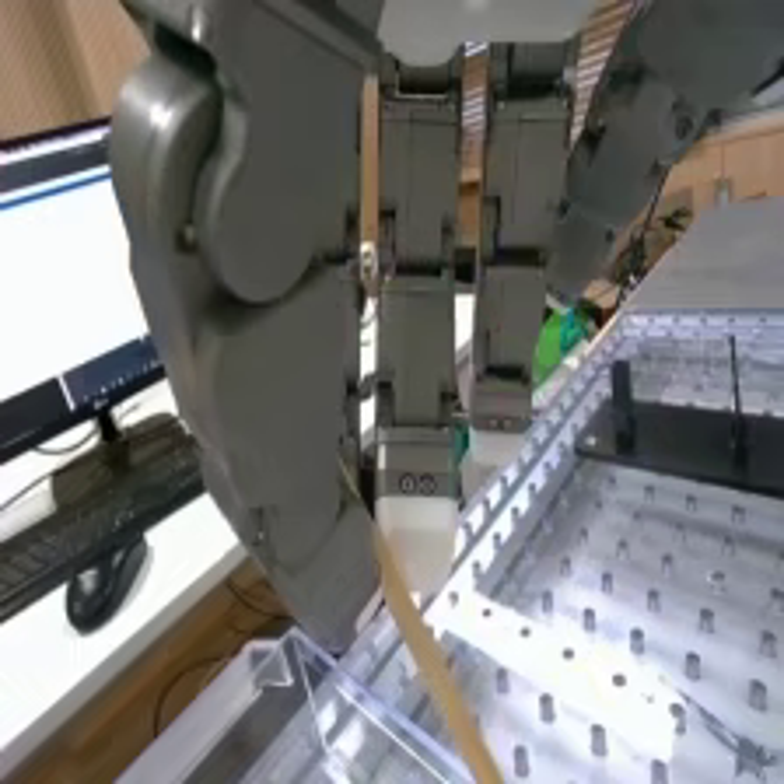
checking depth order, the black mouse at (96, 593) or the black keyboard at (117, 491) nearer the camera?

The black mouse is nearer.

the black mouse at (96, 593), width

I'd put it at 4.3 centimeters.

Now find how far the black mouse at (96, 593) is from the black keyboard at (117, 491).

It's about 22.2 centimeters.

